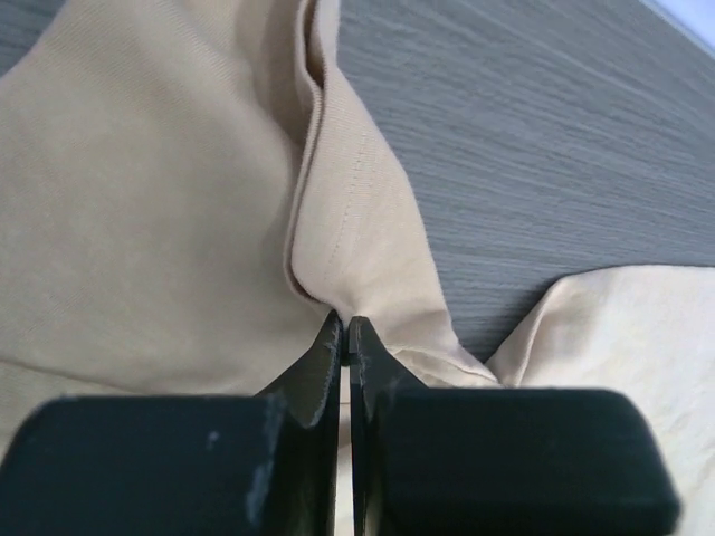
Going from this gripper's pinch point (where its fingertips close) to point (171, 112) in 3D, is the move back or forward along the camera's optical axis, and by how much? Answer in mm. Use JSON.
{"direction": "back", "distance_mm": 25}

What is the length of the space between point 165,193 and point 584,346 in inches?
8.24

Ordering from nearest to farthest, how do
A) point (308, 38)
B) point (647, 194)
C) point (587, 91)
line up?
point (308, 38) < point (587, 91) < point (647, 194)

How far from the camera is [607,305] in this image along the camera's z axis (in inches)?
9.47

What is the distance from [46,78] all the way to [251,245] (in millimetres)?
68

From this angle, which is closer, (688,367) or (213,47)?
(213,47)

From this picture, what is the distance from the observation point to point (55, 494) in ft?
0.096

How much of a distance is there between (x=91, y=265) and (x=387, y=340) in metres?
0.102

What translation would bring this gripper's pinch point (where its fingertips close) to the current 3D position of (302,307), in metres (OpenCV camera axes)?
(-0.016, -0.005, 0.005)

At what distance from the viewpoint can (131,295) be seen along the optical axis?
0.128m

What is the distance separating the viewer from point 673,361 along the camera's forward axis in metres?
0.304

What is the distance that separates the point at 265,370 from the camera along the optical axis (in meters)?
0.153

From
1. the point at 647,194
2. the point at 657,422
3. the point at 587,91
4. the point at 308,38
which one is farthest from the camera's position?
the point at 657,422

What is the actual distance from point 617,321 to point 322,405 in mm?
236

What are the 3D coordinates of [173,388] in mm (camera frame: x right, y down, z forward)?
(-59, 37, 139)

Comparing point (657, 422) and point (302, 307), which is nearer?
point (302, 307)

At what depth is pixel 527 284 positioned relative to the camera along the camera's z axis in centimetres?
21.3

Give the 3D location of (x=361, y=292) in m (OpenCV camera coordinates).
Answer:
(0.001, 0.008, 0.160)

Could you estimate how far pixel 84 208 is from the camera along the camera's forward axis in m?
0.118

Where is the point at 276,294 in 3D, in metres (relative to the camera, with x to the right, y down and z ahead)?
(-0.028, 0.008, 0.150)

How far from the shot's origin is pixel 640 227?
0.834 feet

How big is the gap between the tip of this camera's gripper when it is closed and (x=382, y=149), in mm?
62

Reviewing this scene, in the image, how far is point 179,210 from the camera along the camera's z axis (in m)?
0.130

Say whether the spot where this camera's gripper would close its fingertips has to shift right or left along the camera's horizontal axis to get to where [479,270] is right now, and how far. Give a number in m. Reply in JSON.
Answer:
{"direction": "right", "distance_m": 0.057}

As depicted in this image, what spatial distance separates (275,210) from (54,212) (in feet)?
0.199

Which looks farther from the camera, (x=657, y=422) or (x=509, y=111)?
(x=657, y=422)

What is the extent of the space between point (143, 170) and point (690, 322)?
35.4cm
